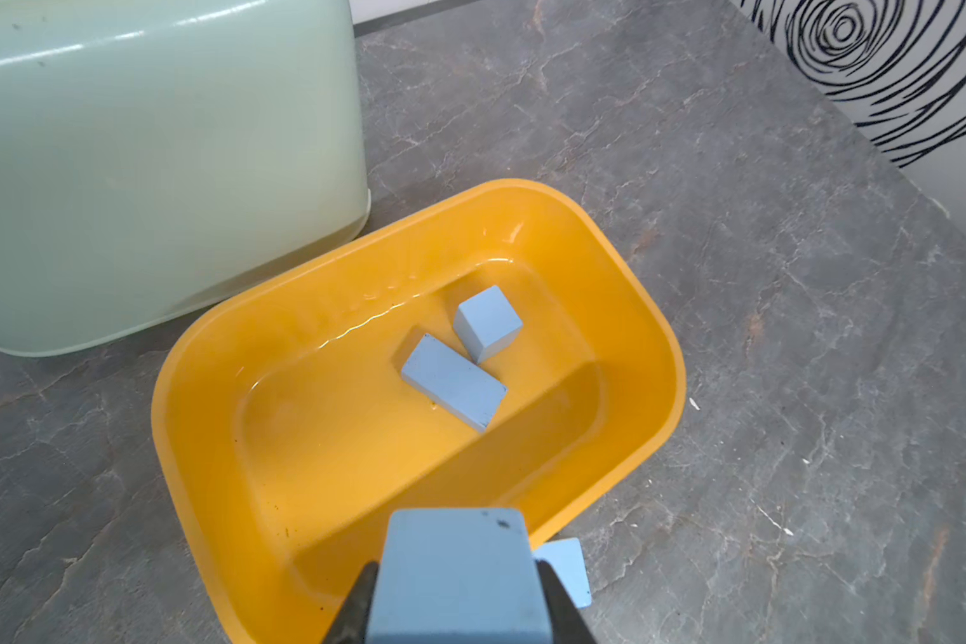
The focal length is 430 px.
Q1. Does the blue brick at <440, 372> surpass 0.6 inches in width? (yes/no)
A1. Yes

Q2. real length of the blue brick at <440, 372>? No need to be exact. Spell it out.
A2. Two inches

